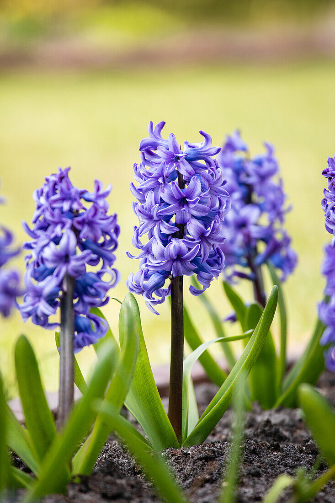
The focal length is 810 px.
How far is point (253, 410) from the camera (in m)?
0.749
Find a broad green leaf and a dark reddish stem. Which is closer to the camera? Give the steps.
Broad green leaf: at (111, 395), depth ≈ 51.3 cm
Dark reddish stem: at (176, 344), depth ≈ 58.0 cm
Depths: 51.3 < 58.0
Closer: broad green leaf
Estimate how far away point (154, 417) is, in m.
0.582
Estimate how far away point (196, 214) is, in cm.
55.1
